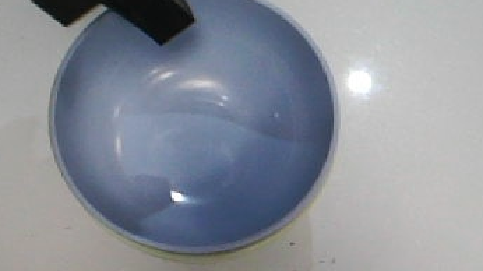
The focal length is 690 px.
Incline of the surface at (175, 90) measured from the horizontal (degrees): 44
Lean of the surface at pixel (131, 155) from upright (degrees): 51
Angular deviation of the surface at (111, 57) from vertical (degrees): 21
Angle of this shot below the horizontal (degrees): 62
